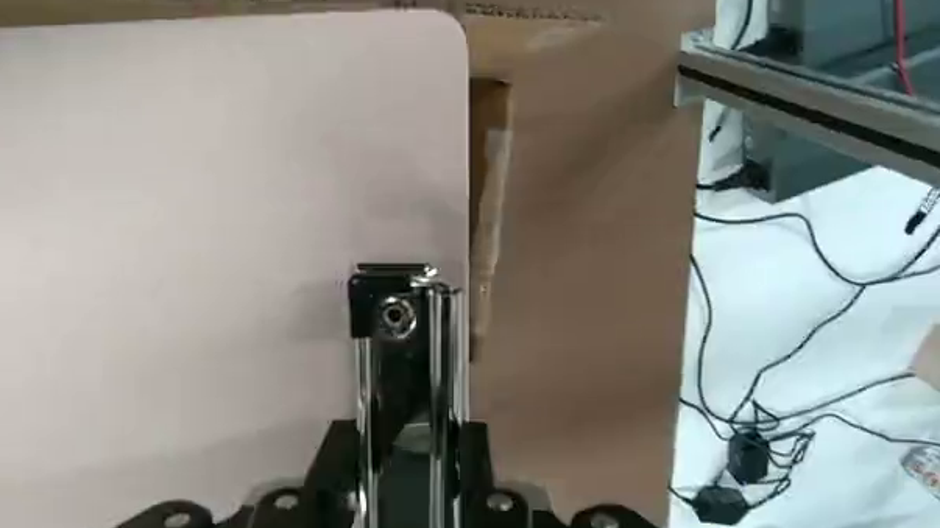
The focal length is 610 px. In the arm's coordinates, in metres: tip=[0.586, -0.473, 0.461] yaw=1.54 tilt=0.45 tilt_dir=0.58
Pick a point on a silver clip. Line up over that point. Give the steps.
Silver clip: at (398, 413)
Where the gripper would land: (411, 453)
Offset right in the image: about -0.004 m
Offset up in the image: about 0.017 m
Image right, in the arm's axes = (cos(yaw), sin(yaw)) = (cos(1.54), sin(1.54)) = (0.031, 1.000)
Image up, in the arm's axes = (-sin(yaw), cos(yaw)) = (-1.000, 0.031)
Move = offset right * image right + offset up * image up = -0.004 * (0.031, 1.000) + 0.017 * (-1.000, 0.031) = (-0.017, -0.003) m
Goal = tip + move = (0.586, -0.473) + (-0.017, -0.003) = (0.569, -0.476) m
Length of the move = sqrt((-0.017)^2 + (-0.003)^2) = 0.017 m
Lined up before moving (within 0.02 m)? 0.017 < 0.02, so yes
